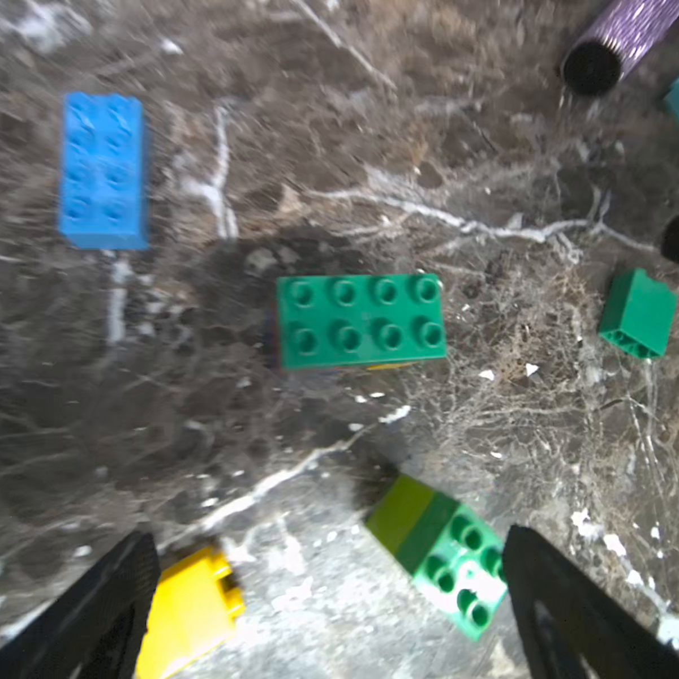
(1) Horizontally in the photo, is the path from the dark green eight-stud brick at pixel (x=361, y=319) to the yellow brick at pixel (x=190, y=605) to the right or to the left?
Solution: left
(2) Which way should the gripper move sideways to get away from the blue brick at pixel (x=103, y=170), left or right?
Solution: right
